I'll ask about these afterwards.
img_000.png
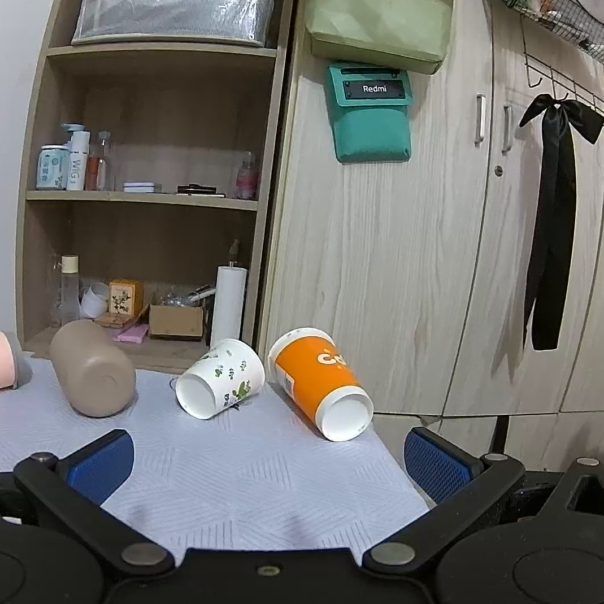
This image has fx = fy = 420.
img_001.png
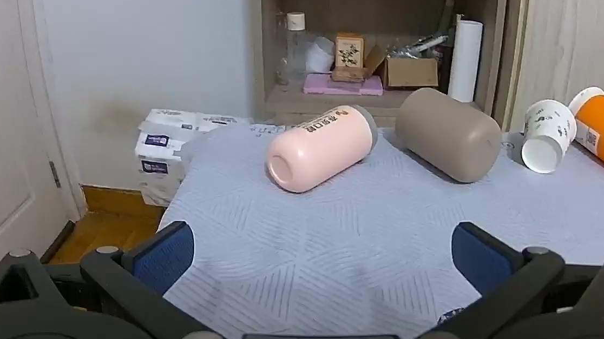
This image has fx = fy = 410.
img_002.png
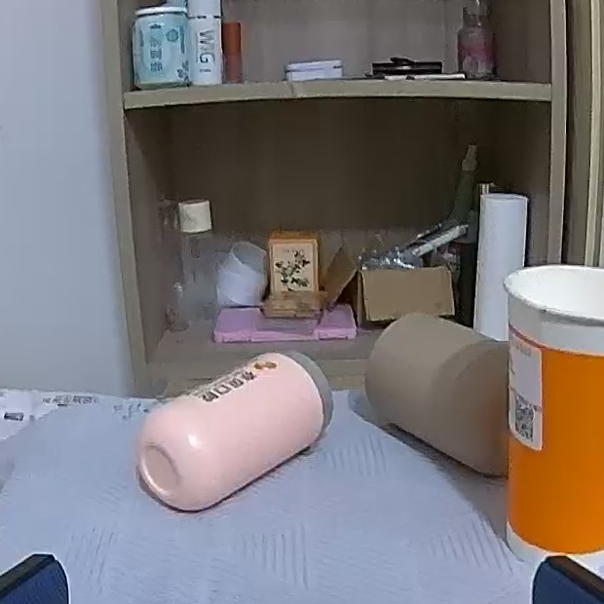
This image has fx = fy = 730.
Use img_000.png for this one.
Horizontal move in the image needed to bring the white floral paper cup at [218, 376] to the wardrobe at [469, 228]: right.
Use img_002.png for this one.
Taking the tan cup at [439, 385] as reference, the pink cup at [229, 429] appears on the left side in the photo.
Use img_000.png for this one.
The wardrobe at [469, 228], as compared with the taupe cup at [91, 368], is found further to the right in the image.
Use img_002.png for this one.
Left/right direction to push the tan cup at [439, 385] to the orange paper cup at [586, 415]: right.
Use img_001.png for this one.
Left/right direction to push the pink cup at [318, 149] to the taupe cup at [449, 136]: right.
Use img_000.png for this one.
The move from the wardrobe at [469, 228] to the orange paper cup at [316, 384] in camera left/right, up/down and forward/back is 32.2 cm to the left, 25.0 cm down and 27.2 cm back.
